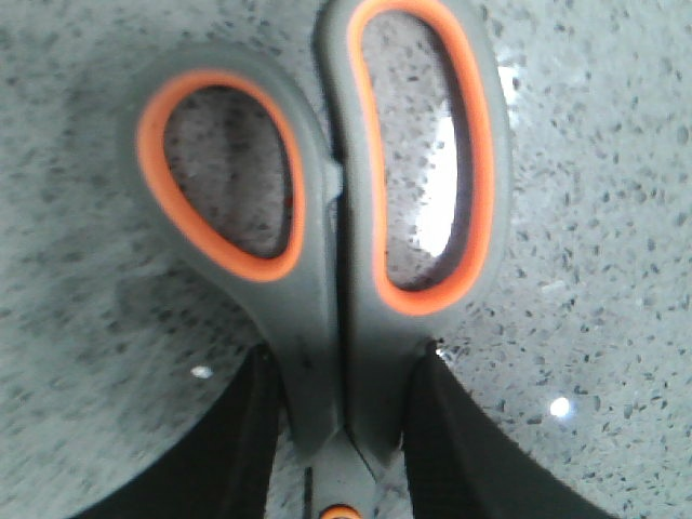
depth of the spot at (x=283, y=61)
11.2cm

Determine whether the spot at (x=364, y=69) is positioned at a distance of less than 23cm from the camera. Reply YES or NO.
YES

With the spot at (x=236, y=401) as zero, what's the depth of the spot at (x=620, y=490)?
4.7cm

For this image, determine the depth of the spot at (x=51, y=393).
12.7cm

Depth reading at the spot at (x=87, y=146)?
11.5cm

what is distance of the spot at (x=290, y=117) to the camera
9.9cm

